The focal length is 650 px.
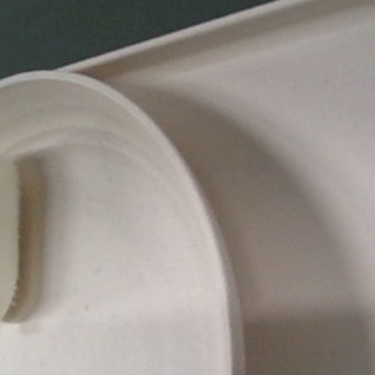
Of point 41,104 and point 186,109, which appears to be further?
point 186,109

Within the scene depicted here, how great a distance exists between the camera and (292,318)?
0.19 metres

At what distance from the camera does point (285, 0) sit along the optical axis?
0.20m

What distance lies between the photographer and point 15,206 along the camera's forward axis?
0.667 ft

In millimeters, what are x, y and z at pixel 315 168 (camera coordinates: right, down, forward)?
(38, -6, 191)

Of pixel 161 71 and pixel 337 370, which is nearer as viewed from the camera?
pixel 337 370

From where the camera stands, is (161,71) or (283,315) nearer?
(283,315)

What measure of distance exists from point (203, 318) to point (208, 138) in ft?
0.20

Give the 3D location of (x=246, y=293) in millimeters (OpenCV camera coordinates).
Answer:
(19, 34, 202)

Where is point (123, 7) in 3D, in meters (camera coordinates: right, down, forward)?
(-0.022, -0.064, 0.240)

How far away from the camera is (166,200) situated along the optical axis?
0.641 ft

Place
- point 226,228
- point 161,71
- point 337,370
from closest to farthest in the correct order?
point 337,370, point 226,228, point 161,71

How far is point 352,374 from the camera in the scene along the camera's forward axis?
0.596 ft

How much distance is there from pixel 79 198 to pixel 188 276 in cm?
4.8

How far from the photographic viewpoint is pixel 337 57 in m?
0.19

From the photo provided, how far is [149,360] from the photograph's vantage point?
7.26 inches

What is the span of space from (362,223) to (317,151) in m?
0.03

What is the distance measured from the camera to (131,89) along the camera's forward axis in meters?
0.24

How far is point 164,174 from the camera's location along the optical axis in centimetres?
19.8

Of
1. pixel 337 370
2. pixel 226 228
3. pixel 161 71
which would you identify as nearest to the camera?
pixel 337 370

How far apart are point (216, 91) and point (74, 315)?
8.4 centimetres

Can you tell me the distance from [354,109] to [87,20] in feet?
0.37

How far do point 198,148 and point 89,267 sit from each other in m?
0.05
